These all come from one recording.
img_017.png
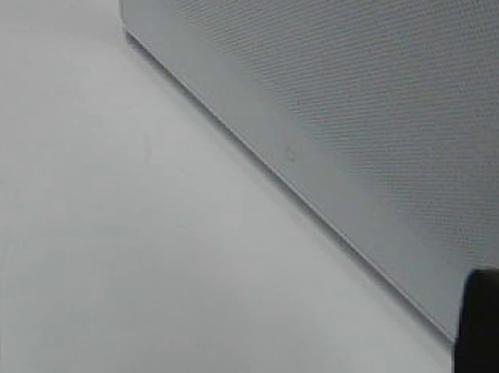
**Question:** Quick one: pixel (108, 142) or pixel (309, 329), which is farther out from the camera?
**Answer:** I'd go with pixel (108, 142).

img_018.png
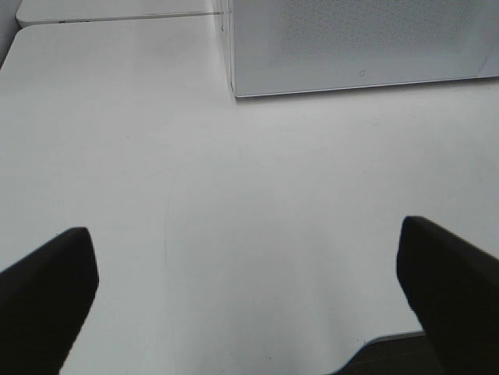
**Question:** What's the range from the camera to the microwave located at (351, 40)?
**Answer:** Roughly 0.478 m.

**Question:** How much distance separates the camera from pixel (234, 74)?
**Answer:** The camera is 0.500 m from pixel (234, 74).

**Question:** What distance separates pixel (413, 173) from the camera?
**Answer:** I'd say 0.456 m.

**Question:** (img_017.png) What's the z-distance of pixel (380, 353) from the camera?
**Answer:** Roughly 0.397 m from the viewpoint.

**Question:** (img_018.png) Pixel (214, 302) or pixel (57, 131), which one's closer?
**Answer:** It looks like pixel (214, 302) is nearer.

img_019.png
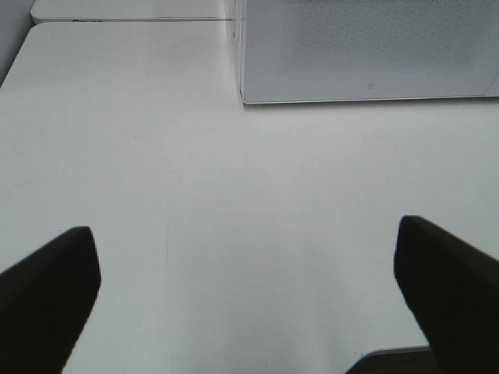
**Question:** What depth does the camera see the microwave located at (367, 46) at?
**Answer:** The camera is 0.474 m from the microwave located at (367, 46).

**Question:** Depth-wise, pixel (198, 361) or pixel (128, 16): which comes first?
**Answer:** Pixel (198, 361), by the look of it.

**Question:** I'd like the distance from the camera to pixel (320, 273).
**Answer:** Looks like 0.383 m.

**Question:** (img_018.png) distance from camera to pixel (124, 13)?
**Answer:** Maybe 0.696 m.

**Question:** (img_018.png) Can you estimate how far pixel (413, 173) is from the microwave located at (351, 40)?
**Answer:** About 0.178 m, straight-line.

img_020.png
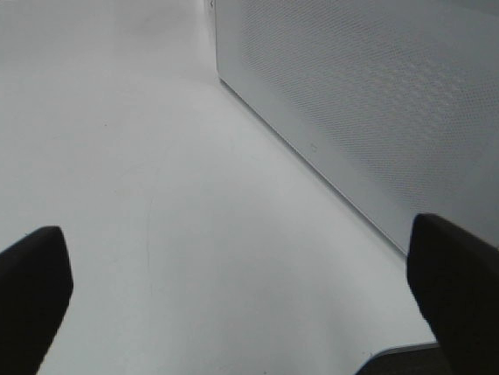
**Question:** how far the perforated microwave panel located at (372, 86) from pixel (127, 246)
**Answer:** 0.255 m or so.

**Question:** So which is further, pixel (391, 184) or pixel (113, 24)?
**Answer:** Pixel (113, 24) is farther.

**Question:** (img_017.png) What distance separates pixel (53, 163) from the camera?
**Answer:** It's about 0.459 m away.

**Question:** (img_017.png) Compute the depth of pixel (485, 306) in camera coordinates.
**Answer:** Around 0.119 m.

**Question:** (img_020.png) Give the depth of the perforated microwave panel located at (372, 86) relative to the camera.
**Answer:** 0.325 m from the camera.

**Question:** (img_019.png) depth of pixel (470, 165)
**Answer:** I'd say 0.481 m.

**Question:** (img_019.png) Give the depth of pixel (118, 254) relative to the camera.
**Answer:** The depth is 0.392 m.

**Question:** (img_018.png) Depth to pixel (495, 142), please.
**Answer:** 0.486 m, roughly.

